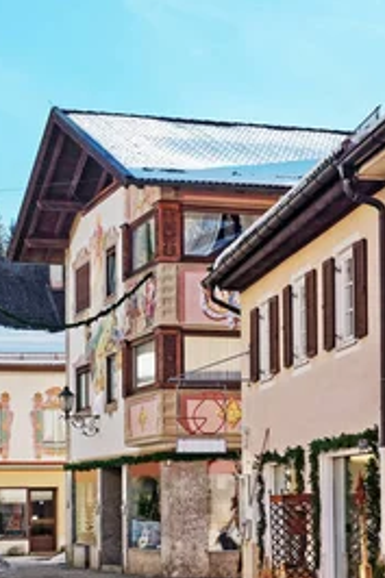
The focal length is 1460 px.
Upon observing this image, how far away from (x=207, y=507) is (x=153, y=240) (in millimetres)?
6130

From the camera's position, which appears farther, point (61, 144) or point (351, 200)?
point (61, 144)

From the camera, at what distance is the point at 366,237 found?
725 inches

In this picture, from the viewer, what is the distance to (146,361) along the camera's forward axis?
110 ft

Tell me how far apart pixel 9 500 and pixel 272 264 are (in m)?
25.9

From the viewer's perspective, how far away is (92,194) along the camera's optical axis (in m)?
39.4

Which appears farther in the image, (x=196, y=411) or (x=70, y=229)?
(x=70, y=229)

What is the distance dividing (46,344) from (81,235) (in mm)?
9801

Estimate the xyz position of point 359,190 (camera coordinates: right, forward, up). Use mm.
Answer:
(2065, 18030, 1217)

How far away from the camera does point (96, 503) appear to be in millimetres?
37970

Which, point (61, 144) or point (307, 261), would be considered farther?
point (61, 144)

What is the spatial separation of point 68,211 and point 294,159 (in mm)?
8930

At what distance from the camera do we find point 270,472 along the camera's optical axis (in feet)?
79.0

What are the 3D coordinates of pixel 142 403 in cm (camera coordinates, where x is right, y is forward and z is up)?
(-114, 3306, -259)

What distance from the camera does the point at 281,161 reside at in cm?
3401

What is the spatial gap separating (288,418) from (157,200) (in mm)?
10853

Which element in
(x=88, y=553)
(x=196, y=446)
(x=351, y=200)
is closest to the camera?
(x=351, y=200)

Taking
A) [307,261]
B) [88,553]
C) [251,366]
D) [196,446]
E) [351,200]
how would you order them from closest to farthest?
[351,200], [307,261], [251,366], [196,446], [88,553]

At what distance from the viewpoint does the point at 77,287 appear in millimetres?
40465

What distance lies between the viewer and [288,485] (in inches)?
884

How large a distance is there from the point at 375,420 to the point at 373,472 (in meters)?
0.65

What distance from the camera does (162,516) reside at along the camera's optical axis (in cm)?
3257

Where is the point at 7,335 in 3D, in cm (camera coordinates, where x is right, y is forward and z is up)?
(-632, 5002, -161)
